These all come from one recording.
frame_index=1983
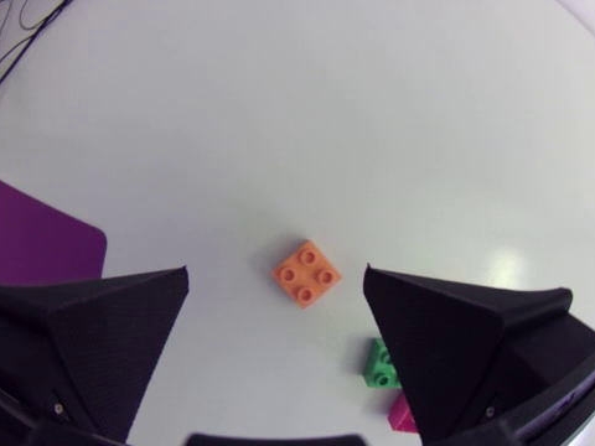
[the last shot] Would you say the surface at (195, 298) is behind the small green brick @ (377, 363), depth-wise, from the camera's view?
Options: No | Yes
Yes

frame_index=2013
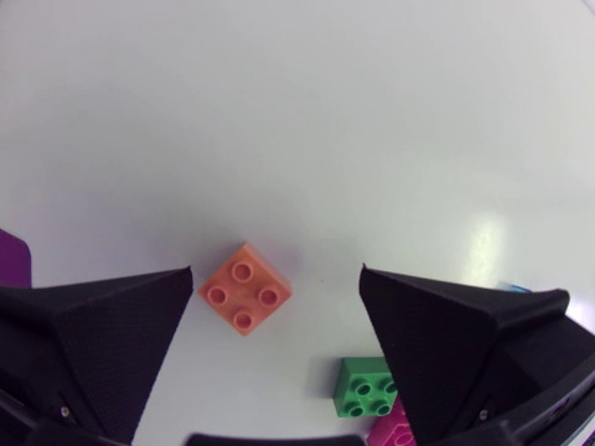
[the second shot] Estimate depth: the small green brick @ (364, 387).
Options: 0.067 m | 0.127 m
0.127 m

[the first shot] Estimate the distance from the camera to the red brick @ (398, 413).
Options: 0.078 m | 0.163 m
0.163 m

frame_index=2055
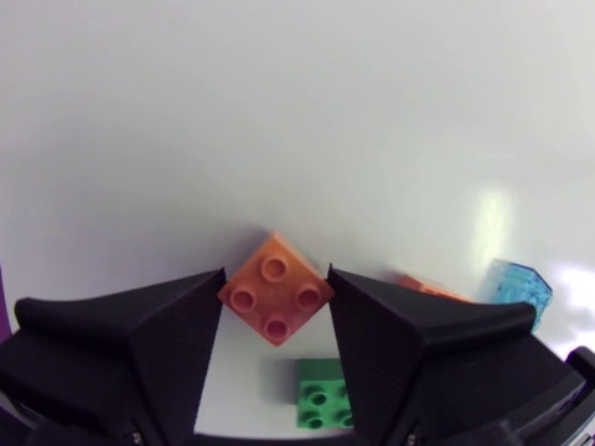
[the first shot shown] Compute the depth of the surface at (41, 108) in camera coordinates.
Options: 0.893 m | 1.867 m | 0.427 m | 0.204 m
0.204 m

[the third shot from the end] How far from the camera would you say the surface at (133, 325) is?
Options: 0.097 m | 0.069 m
0.069 m

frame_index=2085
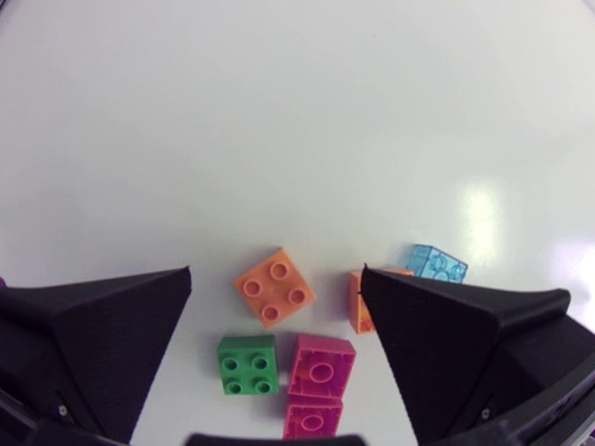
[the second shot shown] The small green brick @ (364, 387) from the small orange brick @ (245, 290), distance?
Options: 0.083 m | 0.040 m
0.083 m

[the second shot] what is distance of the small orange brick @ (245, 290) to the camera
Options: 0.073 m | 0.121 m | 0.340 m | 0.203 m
0.121 m

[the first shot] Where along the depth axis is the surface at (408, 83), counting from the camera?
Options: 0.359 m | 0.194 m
0.194 m

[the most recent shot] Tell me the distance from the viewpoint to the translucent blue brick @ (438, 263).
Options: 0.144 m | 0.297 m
0.144 m

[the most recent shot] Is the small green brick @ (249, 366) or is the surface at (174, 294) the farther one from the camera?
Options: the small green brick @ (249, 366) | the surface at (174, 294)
the small green brick @ (249, 366)

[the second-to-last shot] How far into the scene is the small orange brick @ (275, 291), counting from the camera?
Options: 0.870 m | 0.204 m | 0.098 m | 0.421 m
0.098 m

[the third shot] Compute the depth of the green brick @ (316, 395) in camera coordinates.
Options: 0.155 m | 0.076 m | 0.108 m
0.108 m

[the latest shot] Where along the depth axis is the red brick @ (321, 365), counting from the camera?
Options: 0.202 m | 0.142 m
0.142 m

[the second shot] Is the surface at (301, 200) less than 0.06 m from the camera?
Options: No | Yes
No

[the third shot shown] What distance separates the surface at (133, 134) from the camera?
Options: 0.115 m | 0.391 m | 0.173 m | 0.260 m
0.115 m

